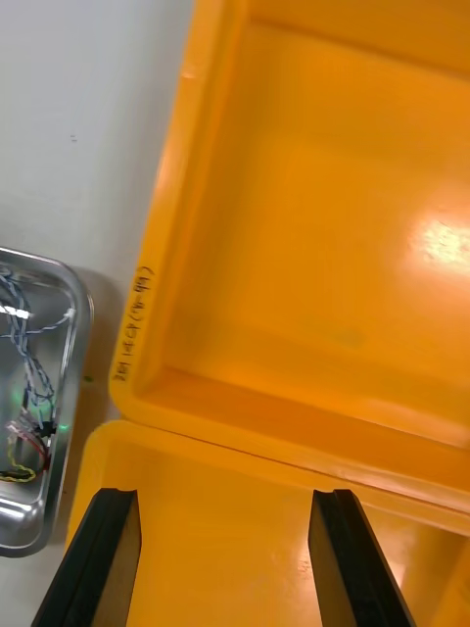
Query: Please estimate how far the point at (195, 575) lies from the point at (129, 88). (in centimetres)
Result: 41.4 centimeters
Query: At what distance from the camera does the point at (286, 252) appear (centimetres)?
Result: 29.8 centimeters
Query: What distance is there between the point at (286, 252) and the point at (212, 121) (centimetres)?
Result: 10.7 centimeters
Query: Estimate the camera's range to the point at (129, 88). (in centimetres)
Result: 28.4 centimeters
